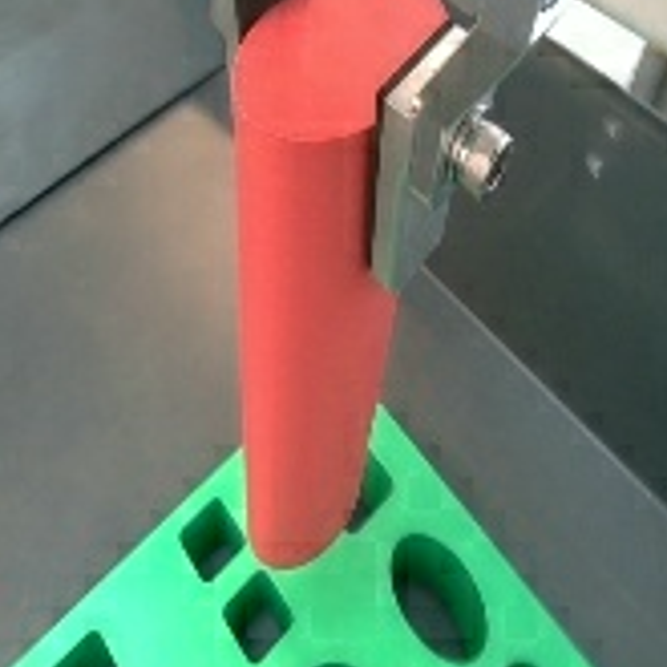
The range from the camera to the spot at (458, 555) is 33.4 centimetres.
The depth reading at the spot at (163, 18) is 55.7 centimetres.
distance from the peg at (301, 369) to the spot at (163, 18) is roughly 47.8 centimetres
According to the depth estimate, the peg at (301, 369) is 15.8 centimetres from the camera.
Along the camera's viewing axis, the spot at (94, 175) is 50.7 centimetres out.
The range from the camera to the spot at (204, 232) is 48.6 centimetres.
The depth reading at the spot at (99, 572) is 36.6 centimetres.
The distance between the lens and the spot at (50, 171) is 49.9 centimetres.
